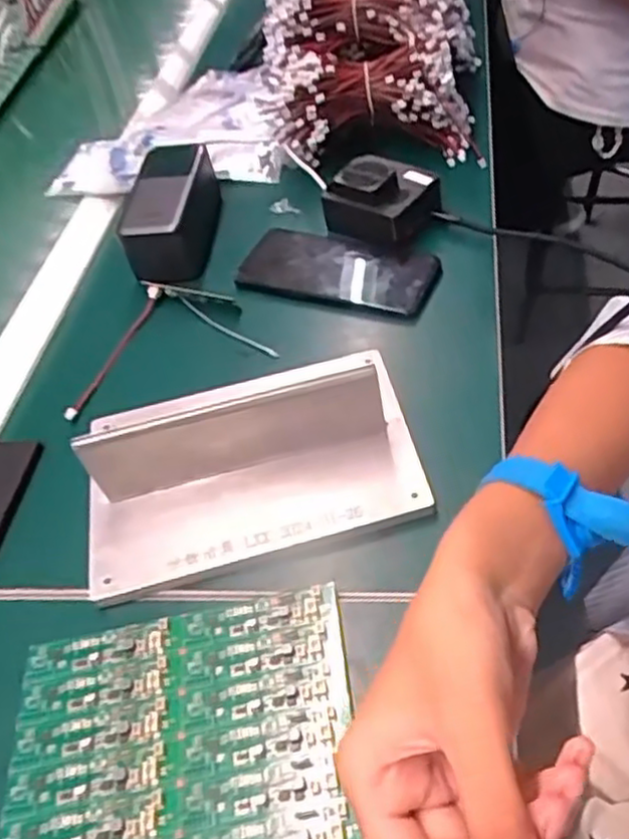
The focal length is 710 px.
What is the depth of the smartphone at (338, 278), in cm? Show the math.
Opposite edges: (245, 257), (433, 289)
Physical size across the view ≈ 15.3 cm
Size in the image = √((433 - 245)² + (289 - 257)²) = 191 px
Distance from the camera = focal length · physical size / size in the image = 710 · 15.3 / 191 = 56.9 cm
